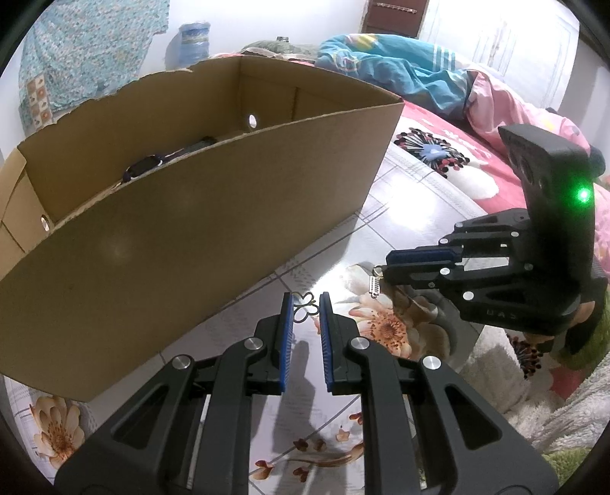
How much greater is the camera distance to point 390,224 than to point 352,437 (mm)? About 115 mm further away.
What's the spatial distance between point 371,311 and point 478,188 (mm)? Just about 261 mm.
distance from point 396,325 to point 352,437 (mm)? Estimated: 85 mm.
Who's closer to the camera, point 371,311 or point 294,144? Point 294,144 is nearer the lens.
Please tell me the depth of point 396,325 as seen from the camera. Answer in mm. Roughly 153 mm.
In this picture, how far from the camera is point 467,171 (mm)? It's roughly 277 mm from the lens.
